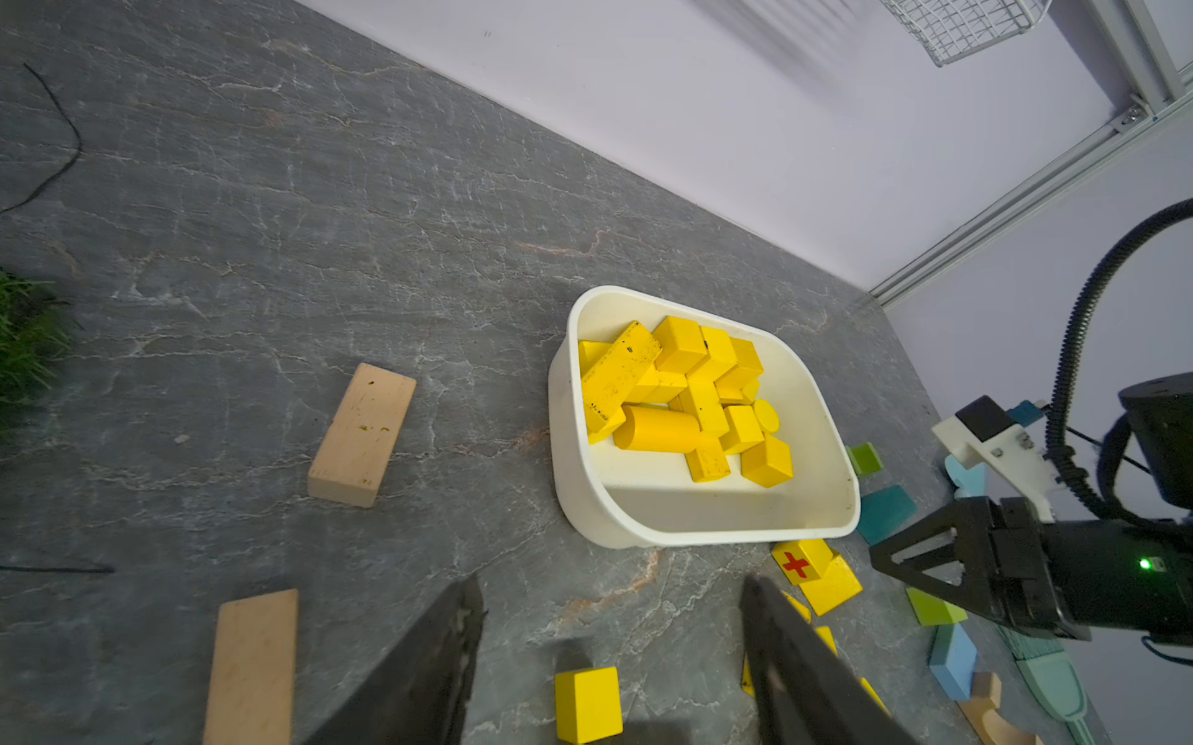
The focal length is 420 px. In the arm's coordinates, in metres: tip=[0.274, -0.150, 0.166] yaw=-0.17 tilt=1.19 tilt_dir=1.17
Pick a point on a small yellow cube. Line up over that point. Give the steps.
Small yellow cube: pixel (743, 436)
Where the gripper would land: (438, 661)
Gap right in the image: about 0.199 m
Gap up in the image: about 0.149 m
Image right, in the arm's axes = (cos(yaw), sin(yaw)) = (cos(-0.17), sin(-0.17)) = (0.986, -0.169)
Image up, in the arm's axes = (-sin(yaw), cos(yaw)) = (0.169, 0.986)
Move = gap right * image right + gap up * image up = 0.199 * (0.986, -0.169) + 0.149 * (0.169, 0.986) = (0.221, 0.113) m
Target = tip + move = (0.274, -0.150) + (0.221, 0.113) = (0.495, -0.037) m
Distance to move = sqrt(0.221^2 + 0.113^2) = 0.248 m
Lined up already (within 0.02 m)? 0.248 >= 0.02, so no
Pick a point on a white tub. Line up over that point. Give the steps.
White tub: pixel (755, 513)
Where the gripper would land: (438, 661)
Gap right in the image: about 0.228 m
Gap up in the image: about 0.103 m
Image right, in the arm's axes = (cos(yaw), sin(yaw)) = (cos(-0.17), sin(-0.17)) = (0.986, -0.169)
Image up, in the arm's axes = (-sin(yaw), cos(yaw)) = (0.169, 0.986)
Move = gap right * image right + gap up * image up = 0.228 * (0.986, -0.169) + 0.103 * (0.169, 0.986) = (0.242, 0.063) m
Target = tip + move = (0.274, -0.150) + (0.242, 0.063) = (0.516, -0.087) m
Distance to move = sqrt(0.242^2 + 0.063^2) = 0.250 m
Lined up already (within 0.02 m)? 0.250 >= 0.02, so no
